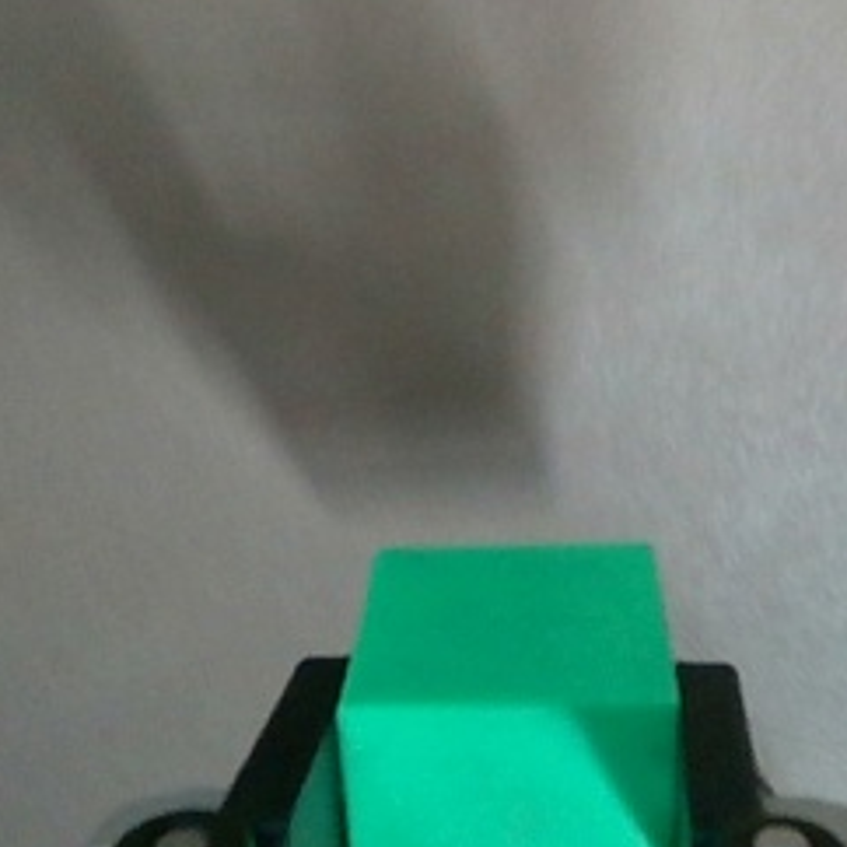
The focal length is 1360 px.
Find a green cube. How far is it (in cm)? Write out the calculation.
Location: (512, 761)
Edges: (344, 765), (680, 753)
Size in the image = √((680 − 344)² + (765 − 753)²) = 336 px
True size ≈ 3.4 cm
Depth = focal length × true size ÷ size in the image = 1360 × 3.4 ÷ 336 = 13.8 cm
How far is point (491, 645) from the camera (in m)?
0.15
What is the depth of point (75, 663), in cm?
21.3
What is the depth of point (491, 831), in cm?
13.9
